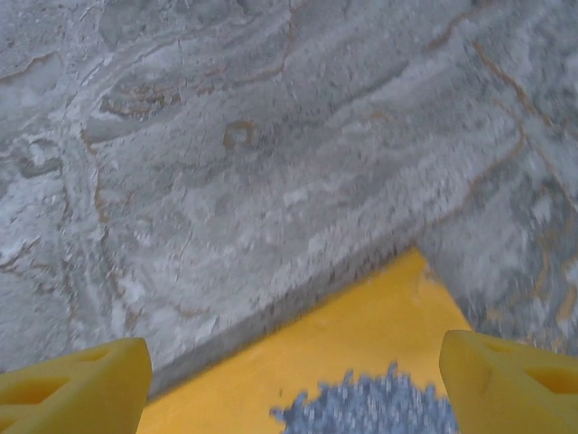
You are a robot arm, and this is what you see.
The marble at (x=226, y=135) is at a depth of 151 mm.
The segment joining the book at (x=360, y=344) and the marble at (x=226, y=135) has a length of 101 mm.
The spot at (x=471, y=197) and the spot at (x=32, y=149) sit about 202 mm from each other.
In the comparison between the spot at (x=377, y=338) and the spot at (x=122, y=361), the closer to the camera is the spot at (x=122, y=361).
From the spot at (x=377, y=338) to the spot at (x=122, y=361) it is 89 mm.
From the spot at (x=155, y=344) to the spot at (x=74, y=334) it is 45 mm.
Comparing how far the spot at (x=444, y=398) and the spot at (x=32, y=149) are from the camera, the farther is the spot at (x=32, y=149).
